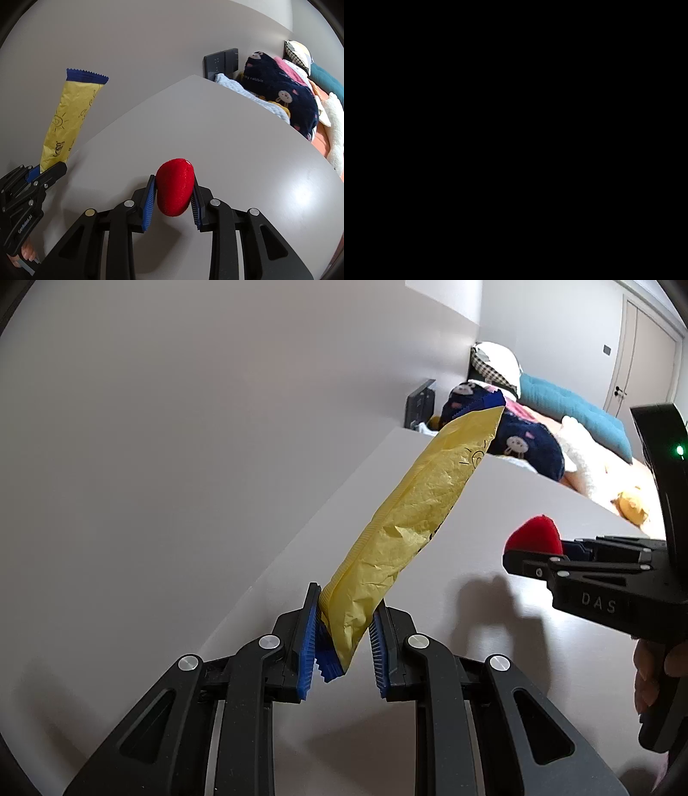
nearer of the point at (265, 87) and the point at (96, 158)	The point at (96, 158)
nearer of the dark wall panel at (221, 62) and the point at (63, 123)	The point at (63, 123)
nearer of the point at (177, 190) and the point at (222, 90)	The point at (177, 190)
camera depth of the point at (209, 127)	0.19 m
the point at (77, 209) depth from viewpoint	0.14 m
